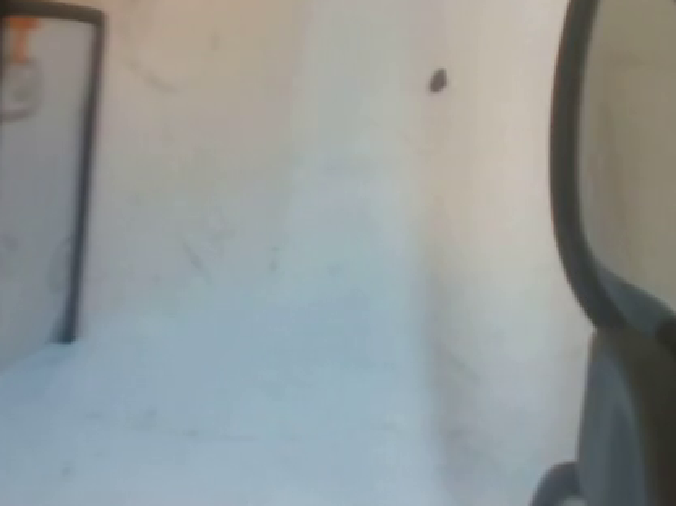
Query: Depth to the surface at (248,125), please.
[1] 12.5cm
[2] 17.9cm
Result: 2
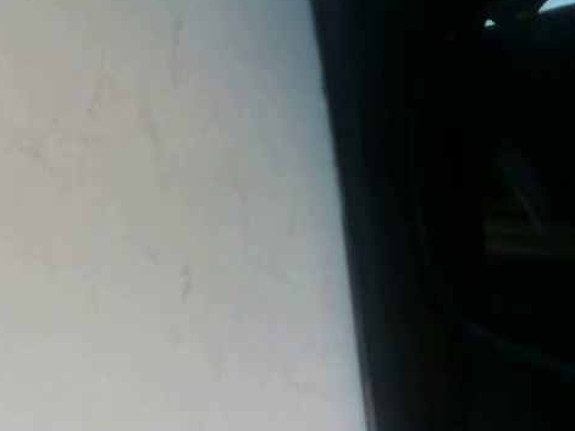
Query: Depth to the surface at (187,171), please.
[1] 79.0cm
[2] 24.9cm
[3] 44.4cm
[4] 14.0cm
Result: 4
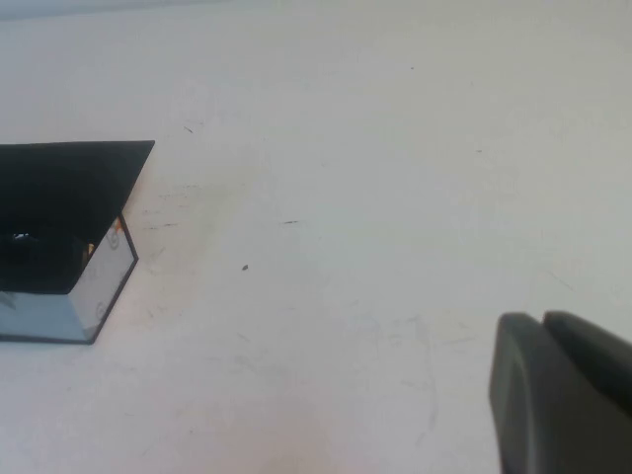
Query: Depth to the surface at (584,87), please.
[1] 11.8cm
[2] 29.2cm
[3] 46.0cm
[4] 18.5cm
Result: 3
